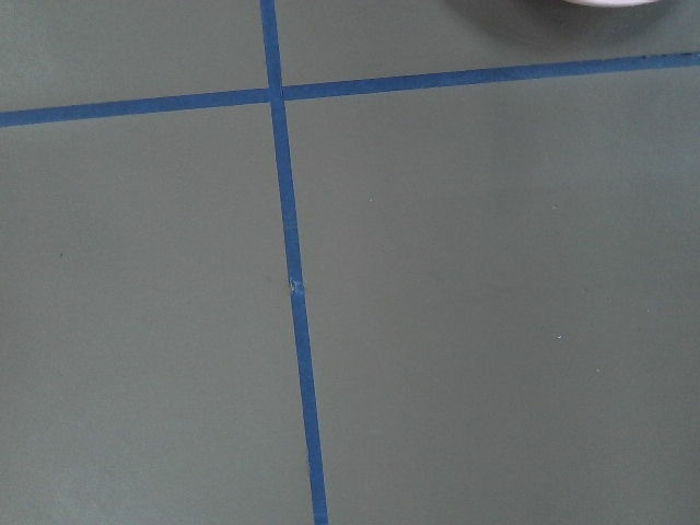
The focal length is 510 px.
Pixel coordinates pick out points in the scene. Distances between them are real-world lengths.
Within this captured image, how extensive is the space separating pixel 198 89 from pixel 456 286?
22.7 cm

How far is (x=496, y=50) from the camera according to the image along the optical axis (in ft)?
1.181

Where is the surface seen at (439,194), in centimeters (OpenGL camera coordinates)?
(6.3, 5.1, -36.2)

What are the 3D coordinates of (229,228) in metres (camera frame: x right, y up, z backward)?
(-0.085, 0.026, -0.356)

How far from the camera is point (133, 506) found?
36.2 cm

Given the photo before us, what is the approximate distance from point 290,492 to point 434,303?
0.562 feet

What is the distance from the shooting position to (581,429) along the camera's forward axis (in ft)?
1.229

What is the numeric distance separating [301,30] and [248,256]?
0.530 ft

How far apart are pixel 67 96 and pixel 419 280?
0.275 m

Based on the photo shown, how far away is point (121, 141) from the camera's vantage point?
1.149 ft

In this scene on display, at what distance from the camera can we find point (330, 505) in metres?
0.368

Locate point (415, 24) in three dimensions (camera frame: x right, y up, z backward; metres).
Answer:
(0.045, 0.169, -0.357)

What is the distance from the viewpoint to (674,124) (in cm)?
36.8

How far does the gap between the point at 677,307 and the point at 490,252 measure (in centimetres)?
14.7

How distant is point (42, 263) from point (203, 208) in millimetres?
118

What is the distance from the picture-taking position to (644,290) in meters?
0.372

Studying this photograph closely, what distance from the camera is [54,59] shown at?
13.61 inches

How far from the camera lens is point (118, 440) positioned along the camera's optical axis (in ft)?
1.178
